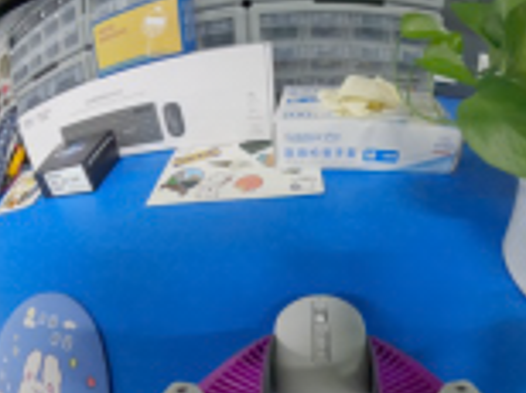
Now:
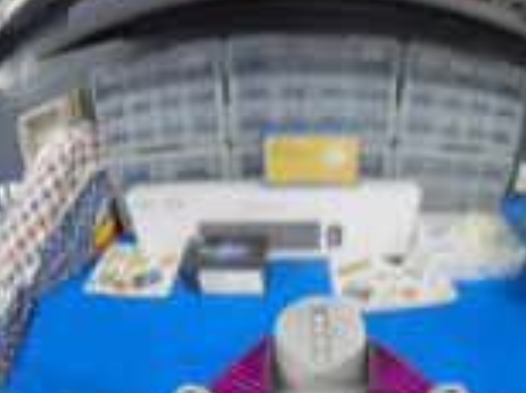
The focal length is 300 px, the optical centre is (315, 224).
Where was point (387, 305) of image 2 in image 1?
[213, 197]
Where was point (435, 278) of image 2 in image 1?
[296, 166]
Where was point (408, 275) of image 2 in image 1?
[261, 162]
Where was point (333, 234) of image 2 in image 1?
[171, 116]
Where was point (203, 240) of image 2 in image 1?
[63, 146]
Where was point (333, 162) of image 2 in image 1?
[153, 30]
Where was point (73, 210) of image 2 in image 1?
out of view
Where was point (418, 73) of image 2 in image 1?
out of view
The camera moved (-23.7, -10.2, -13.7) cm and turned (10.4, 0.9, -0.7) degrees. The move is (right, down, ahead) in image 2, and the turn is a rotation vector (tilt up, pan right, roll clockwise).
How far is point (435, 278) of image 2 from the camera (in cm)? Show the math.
In image 1: (296, 166)
Lens distortion: too large to triangulate
Depth by eye ≈ 49.2 cm
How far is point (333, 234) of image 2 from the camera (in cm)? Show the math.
In image 1: (171, 116)
Lens distortion: too large to triangulate
Depth by eye ≈ 52.3 cm
